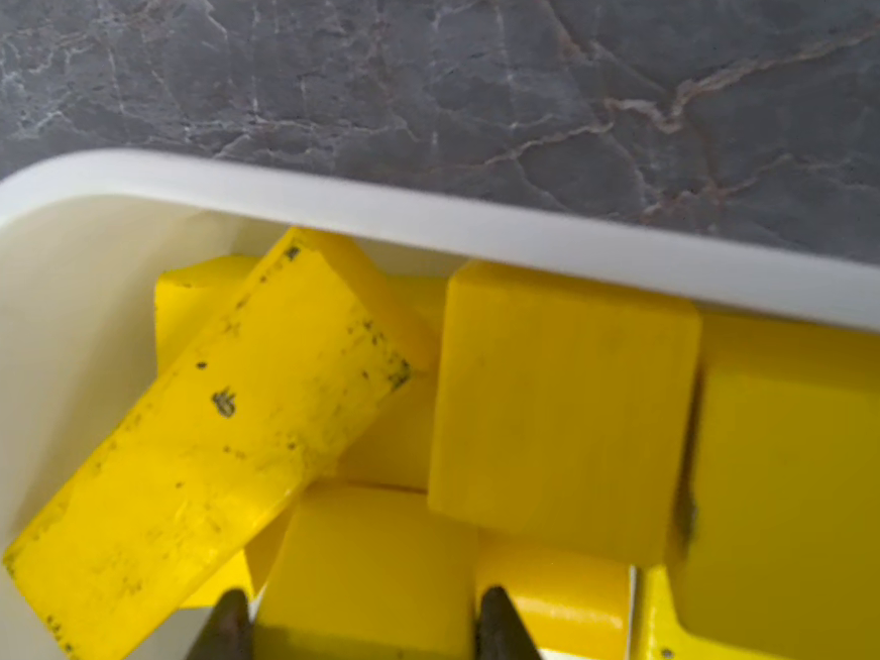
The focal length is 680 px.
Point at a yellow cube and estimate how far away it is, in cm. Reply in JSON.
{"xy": [566, 355], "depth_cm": 8.0}
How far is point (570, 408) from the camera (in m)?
0.08
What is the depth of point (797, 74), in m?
0.12
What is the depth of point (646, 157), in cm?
13.1
